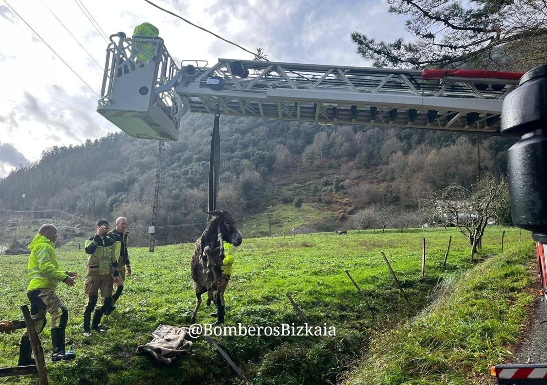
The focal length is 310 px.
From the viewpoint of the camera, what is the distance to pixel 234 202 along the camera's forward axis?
28.3 m

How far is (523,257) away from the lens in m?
9.98

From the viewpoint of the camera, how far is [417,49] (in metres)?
11.4

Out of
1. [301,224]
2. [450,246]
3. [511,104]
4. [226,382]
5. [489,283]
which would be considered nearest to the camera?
[511,104]

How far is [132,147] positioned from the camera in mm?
51250

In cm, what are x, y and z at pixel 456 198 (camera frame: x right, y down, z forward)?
(1084, 37, 1848)

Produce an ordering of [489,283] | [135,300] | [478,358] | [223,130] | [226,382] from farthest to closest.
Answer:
1. [223,130]
2. [135,300]
3. [489,283]
4. [226,382]
5. [478,358]

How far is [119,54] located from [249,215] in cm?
3113

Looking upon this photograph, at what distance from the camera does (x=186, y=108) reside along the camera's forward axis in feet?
27.0

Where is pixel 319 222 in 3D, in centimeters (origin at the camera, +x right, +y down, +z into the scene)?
(769, 491, 5181)

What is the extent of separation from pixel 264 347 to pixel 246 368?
2.54 ft

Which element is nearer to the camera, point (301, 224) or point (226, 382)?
point (226, 382)

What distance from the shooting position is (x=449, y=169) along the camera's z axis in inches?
2096

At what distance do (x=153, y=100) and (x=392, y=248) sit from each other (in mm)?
19091

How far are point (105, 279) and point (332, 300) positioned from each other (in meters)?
6.81

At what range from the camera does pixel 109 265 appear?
7547 millimetres

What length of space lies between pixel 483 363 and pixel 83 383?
682 centimetres

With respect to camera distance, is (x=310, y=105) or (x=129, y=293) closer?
(x=310, y=105)

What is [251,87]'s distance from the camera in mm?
7266

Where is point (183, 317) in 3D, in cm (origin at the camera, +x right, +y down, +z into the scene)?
(-238, 331, 824)

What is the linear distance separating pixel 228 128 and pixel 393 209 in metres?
38.1

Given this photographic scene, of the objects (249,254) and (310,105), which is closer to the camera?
(310,105)

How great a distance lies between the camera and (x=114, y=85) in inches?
274
